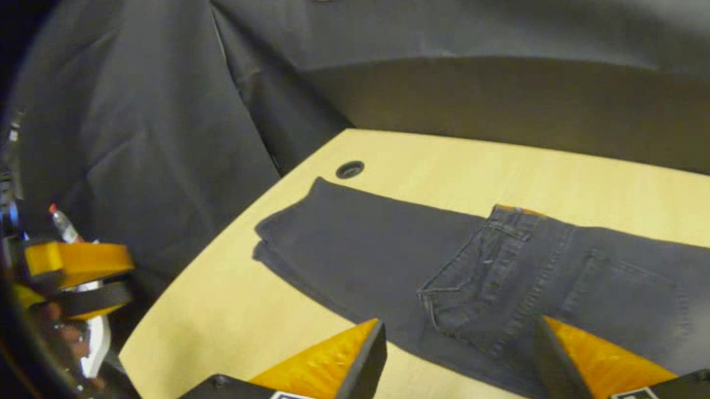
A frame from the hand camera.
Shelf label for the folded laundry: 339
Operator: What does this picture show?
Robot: It shows dark jeans laid out on a light wooden table, with black and orange gripper fingers in the foreground.
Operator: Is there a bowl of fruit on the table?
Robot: No, there is no bowl of fruit on the table.
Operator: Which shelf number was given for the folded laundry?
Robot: Shelf 339
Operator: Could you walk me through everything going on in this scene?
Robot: Dark jeans are lying across a pale wooden table, with black and orange gripper fingers reaching in from the bottom edge. Dark sheeting hangs behind the table. At the left, a blurry hand is near another yellow and black device, and there is a bottle with a red cap.
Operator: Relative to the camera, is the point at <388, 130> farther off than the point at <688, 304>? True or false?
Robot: True.
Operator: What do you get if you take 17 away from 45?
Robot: 28
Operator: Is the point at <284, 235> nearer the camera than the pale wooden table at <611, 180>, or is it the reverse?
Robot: pale wooden table
